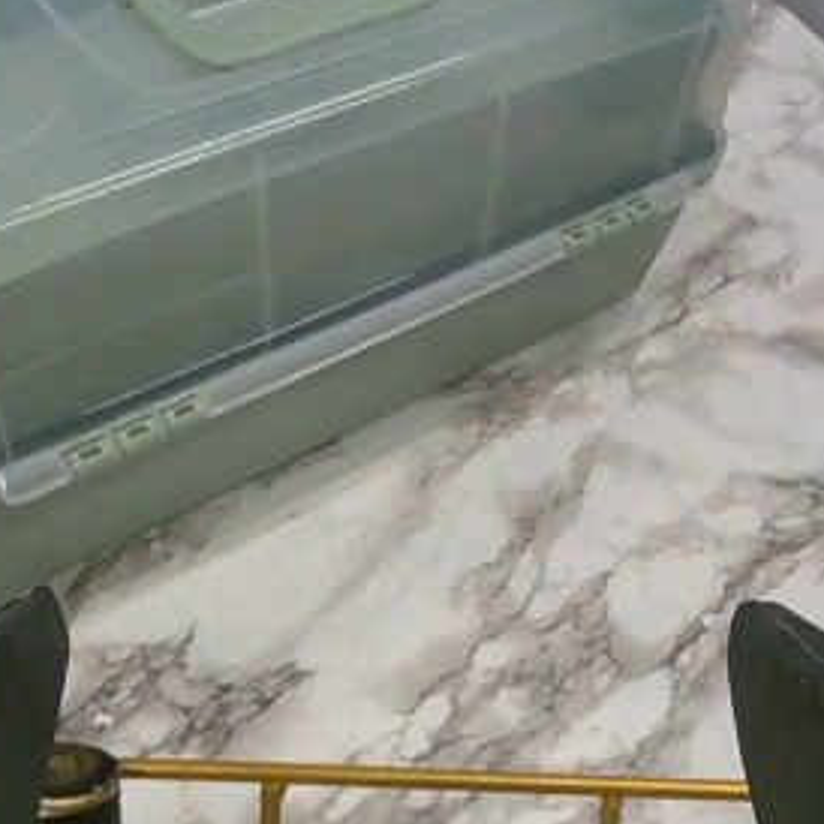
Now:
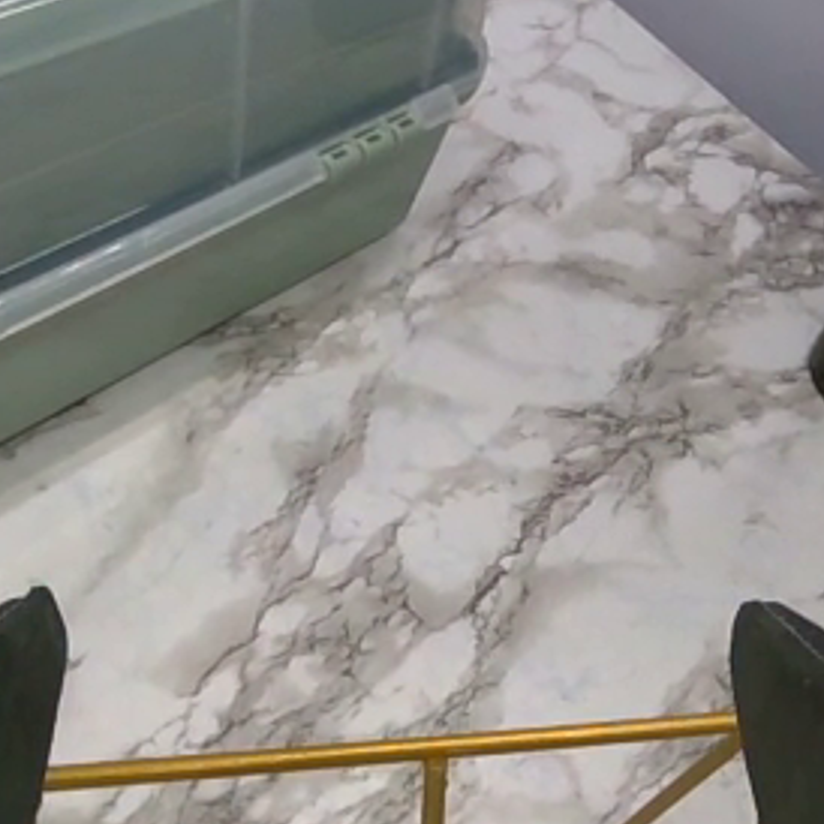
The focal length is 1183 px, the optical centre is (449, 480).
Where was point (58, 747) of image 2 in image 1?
[286, 748]
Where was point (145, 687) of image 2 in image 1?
[368, 701]
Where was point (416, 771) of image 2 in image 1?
[599, 806]
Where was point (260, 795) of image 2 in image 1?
[460, 810]
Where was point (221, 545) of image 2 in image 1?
[444, 581]
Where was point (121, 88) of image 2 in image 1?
[392, 180]
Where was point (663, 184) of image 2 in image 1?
out of view
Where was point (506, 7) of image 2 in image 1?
[754, 82]
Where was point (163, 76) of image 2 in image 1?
[428, 169]
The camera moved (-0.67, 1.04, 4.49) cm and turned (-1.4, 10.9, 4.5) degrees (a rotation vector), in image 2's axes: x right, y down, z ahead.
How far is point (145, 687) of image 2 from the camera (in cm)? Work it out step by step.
Match in image 1: (368, 701)
Lens distortion: small
With the camera's turn undone = (368, 701) rotated by (1.4, -10.9, -4.5) degrees = (154, 692)
Parallax in x = 154 - 145 = 9 px, too small to triangulate
Depth by eye ≈ 46.2 cm
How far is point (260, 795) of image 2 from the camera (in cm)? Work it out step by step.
Match in image 1: (460, 810)
Lens distortion: small
With the camera's turn undone = (460, 810) rotated by (1.4, -10.9, -4.5) degrees = (259, 791)
Parallax in y = 791 - 795 = -4 px, too small to triangulate
Depth by eye ≈ 44.9 cm
